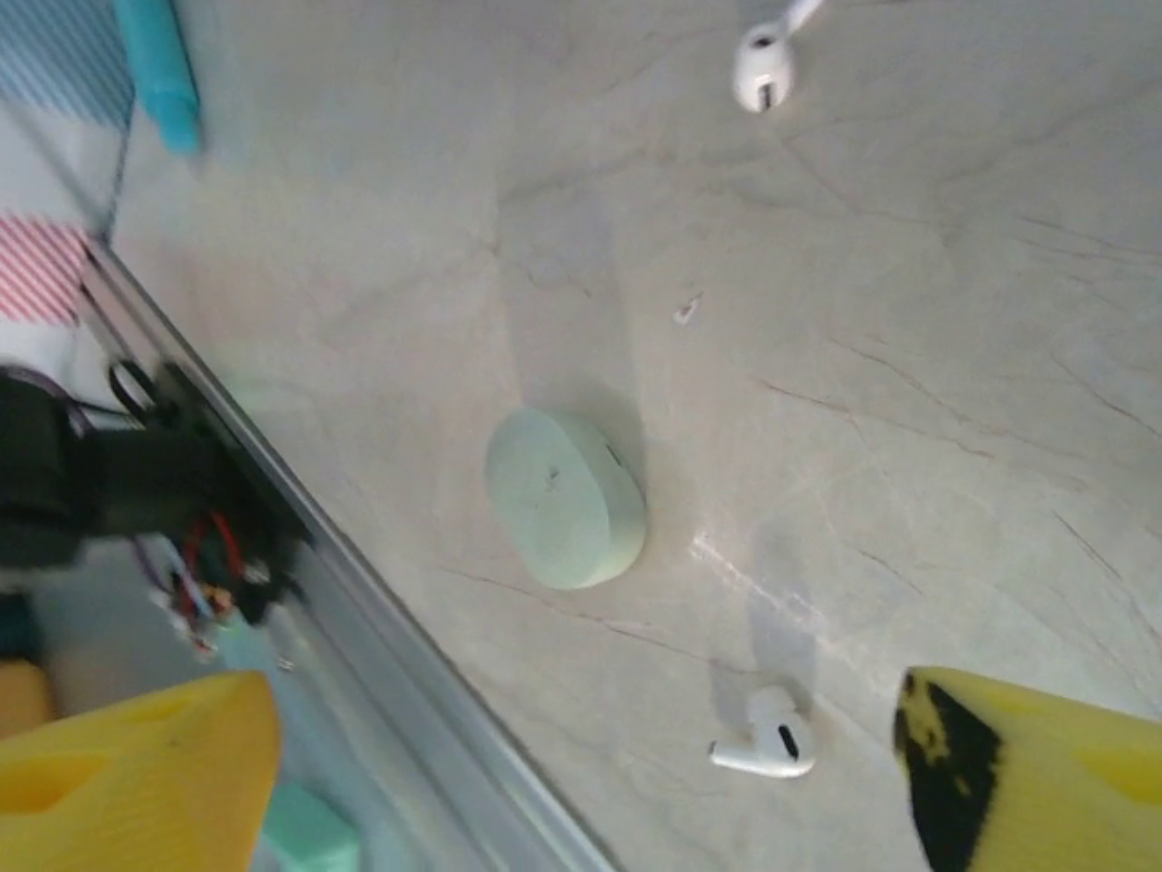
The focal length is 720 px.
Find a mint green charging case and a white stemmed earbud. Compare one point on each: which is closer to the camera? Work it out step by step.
Mint green charging case: at (565, 496), depth ≈ 21.5 cm
White stemmed earbud: at (763, 745), depth ≈ 18.4 cm
Depths: 18.4 < 21.5
Closer: white stemmed earbud
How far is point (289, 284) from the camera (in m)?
0.37
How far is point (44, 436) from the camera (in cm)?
32.7
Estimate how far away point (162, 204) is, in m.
0.48
